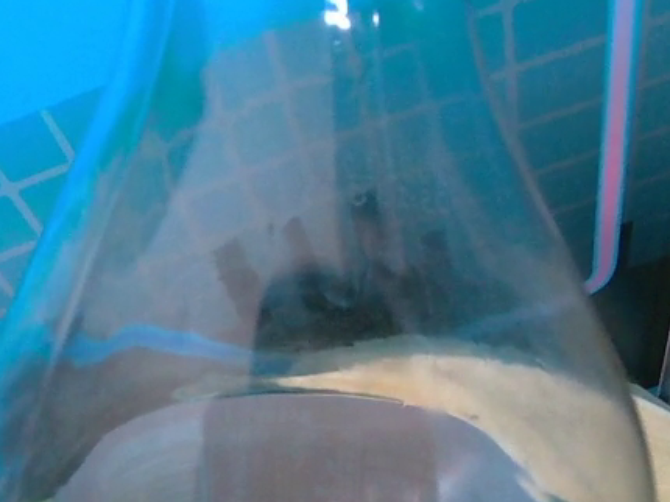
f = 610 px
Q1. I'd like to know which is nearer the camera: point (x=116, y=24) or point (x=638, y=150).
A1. Of point (x=116, y=24) and point (x=638, y=150), nearest the camera position is point (x=116, y=24).

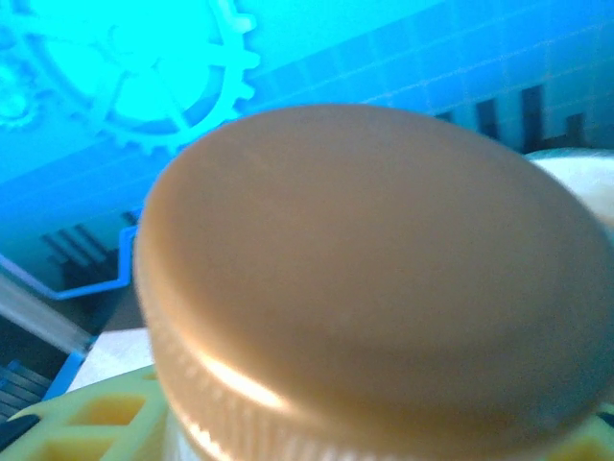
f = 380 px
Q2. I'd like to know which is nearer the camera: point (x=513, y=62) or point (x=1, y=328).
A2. Of point (x=513, y=62) and point (x=1, y=328), nearest the camera position is point (x=513, y=62).

